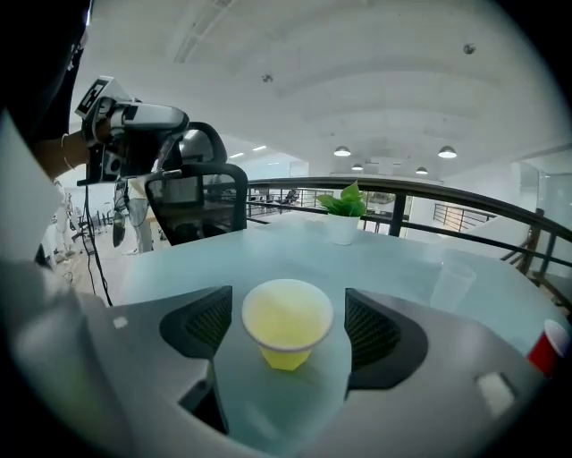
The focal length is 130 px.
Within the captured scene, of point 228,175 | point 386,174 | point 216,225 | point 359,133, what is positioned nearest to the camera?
point 228,175

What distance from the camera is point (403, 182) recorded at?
57.8 cm

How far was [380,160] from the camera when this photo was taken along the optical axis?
497.2 cm

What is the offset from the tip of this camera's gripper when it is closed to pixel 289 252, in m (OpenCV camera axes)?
(0.013, 0.027, 0.277)

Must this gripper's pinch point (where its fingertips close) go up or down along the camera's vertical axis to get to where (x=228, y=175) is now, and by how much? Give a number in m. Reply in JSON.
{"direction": "up", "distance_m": 0.228}

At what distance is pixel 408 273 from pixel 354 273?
150mm

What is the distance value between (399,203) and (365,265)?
0.578 meters

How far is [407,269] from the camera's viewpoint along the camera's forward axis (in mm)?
274

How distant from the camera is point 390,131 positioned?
11.446 feet

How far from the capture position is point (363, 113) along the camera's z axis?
3.077 metres

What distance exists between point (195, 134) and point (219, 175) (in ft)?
0.599

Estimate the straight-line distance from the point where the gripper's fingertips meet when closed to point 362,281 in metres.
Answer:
0.229

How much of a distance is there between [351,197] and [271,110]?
166.75 inches

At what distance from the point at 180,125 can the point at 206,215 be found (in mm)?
427

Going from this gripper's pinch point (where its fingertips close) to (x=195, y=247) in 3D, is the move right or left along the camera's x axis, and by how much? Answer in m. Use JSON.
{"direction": "left", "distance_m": 0.283}

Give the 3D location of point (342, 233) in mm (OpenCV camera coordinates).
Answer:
(181, 29, 419)

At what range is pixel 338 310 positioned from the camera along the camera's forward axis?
0.594 feet

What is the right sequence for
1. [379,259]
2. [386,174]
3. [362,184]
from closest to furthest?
[379,259] < [362,184] < [386,174]

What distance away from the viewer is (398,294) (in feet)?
0.650

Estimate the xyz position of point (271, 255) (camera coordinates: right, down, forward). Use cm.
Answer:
(-4.3, 8.3, 36.4)

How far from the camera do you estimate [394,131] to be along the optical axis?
345.3cm

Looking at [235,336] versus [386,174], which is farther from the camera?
[386,174]

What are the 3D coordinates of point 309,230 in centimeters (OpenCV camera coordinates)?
(10.2, 2.4, 59.9)

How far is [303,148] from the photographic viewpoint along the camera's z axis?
4864 millimetres

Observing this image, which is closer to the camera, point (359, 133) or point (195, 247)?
point (195, 247)

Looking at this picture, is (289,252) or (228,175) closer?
(289,252)

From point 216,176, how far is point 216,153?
9.0cm
